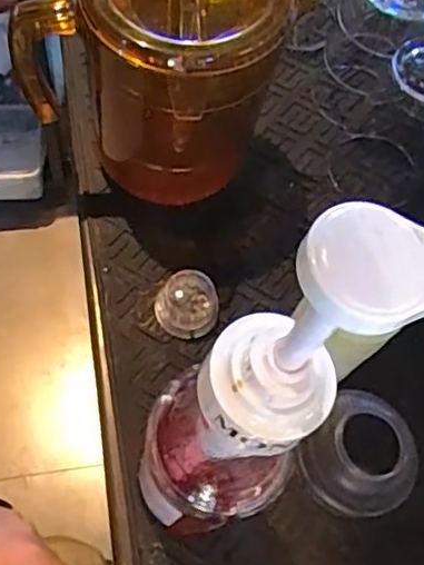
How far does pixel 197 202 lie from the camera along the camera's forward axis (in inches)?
23.52

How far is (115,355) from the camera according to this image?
55.4cm

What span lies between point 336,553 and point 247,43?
0.364m

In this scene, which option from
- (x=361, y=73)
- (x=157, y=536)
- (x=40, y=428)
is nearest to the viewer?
(x=157, y=536)

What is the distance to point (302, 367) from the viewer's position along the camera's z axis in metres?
0.225

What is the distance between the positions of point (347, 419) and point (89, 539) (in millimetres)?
896

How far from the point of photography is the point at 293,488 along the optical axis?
53.2 cm

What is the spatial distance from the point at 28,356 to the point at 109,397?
880mm

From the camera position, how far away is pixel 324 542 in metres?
0.524

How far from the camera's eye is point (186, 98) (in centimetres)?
43.8

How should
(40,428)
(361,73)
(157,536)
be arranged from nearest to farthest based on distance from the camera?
(157,536) < (361,73) < (40,428)

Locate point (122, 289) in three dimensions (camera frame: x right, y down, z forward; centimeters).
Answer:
(-7.5, 0.5, 56.9)

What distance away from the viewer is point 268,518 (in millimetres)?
524

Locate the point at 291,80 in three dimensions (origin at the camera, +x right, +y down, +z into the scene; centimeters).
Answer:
(7.7, -20.1, 66.9)

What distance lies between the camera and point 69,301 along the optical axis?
4.634ft

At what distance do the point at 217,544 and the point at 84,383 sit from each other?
2.900 feet

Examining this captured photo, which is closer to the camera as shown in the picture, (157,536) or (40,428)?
(157,536)

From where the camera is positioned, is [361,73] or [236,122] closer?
[236,122]

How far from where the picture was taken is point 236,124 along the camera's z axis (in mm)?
548

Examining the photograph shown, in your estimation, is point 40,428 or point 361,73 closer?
point 361,73

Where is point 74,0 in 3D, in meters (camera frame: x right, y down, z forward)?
(-0.093, -0.190, 0.438)

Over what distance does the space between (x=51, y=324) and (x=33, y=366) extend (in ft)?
0.302

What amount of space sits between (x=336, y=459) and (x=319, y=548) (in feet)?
0.219
